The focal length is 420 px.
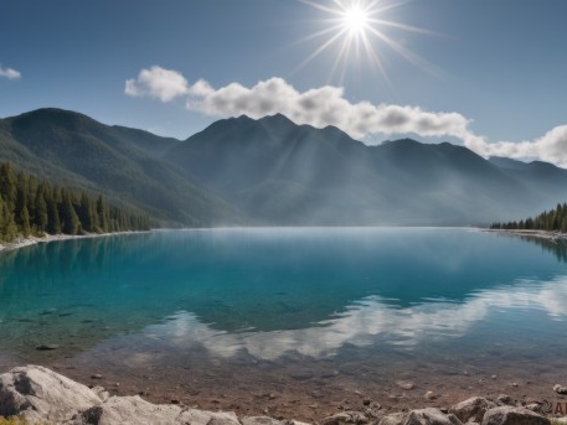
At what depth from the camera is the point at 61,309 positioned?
1654 inches

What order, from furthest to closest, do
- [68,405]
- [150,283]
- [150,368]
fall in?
[150,283] → [150,368] → [68,405]

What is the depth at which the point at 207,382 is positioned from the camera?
73.5 feet

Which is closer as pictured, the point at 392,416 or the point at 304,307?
the point at 392,416

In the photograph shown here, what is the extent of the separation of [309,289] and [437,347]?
28456mm

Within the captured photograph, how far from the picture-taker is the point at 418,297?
49.8m

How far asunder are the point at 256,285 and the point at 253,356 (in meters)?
33.7

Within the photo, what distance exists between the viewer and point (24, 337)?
30672mm

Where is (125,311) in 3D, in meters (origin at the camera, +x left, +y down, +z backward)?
(15.45, 9.77, -40.85)

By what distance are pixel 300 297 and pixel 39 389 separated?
1433 inches

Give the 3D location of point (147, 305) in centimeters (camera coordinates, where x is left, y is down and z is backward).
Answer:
(1446, 991, -4417)

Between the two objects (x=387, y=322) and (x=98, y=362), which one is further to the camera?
(x=387, y=322)

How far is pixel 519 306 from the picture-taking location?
144 feet

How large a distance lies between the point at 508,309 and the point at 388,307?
467 inches

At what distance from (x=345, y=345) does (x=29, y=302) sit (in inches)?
1407

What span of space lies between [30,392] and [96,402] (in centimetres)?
273

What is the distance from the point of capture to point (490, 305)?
1763 inches

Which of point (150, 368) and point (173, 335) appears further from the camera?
point (173, 335)

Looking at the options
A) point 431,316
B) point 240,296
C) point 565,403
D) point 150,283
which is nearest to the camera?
point 565,403

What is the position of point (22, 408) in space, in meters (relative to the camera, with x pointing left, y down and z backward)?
(8.83, 6.66, -14.07)

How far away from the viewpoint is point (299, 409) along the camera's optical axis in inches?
752

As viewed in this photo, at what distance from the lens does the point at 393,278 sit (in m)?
68.7

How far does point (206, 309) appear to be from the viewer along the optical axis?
42481 mm
